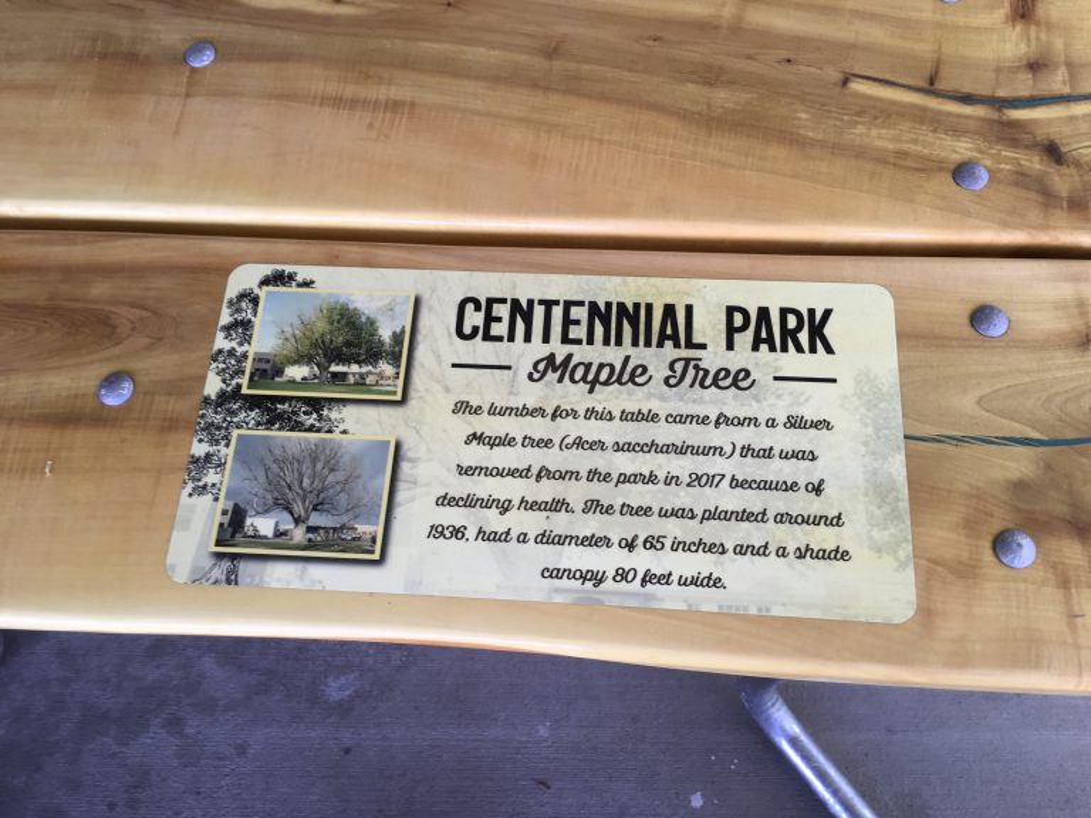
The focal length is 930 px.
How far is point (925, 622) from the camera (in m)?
0.37
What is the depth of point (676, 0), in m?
0.49
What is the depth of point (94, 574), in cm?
38.9
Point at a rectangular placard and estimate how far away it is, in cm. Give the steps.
Pixel: (554, 440)
Opposite edges: (196, 429), (901, 457)
Size in the image = √((901 − 196)² + (457 − 429)²) = 706 px
Real size ≈ 30.0 cm
Distance from the camera = focal length × real size / size in the image = 930 × 30.0 / 706 = 39.5 cm
